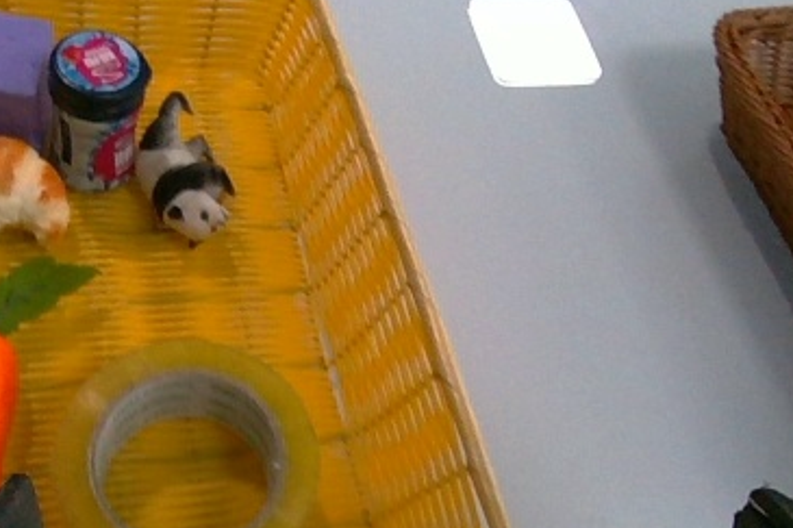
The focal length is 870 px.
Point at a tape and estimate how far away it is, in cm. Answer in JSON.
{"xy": [174, 379], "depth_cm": 37.4}
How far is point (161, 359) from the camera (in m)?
0.372
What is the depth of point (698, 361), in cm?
49.0
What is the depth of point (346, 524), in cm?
40.2
